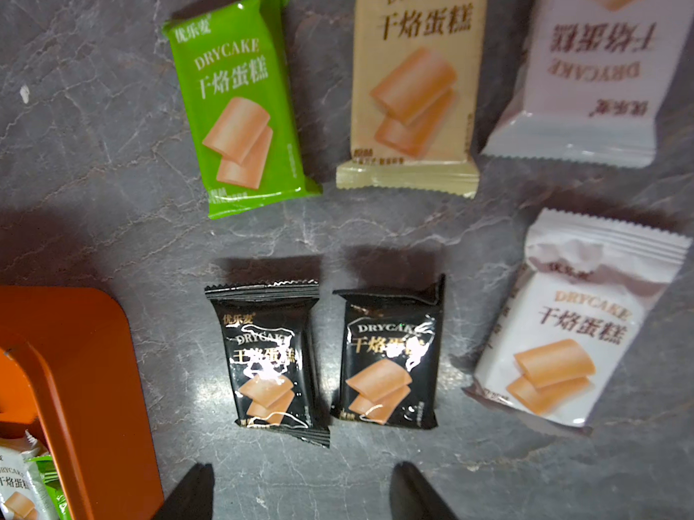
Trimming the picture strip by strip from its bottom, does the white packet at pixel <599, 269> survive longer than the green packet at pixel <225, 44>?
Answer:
no
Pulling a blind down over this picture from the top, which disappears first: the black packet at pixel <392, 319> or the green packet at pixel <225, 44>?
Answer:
the green packet
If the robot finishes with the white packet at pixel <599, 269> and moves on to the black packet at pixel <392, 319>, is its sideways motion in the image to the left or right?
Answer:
left
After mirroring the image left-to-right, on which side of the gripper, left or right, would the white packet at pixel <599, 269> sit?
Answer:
left
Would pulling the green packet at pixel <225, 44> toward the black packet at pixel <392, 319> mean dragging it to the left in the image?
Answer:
no
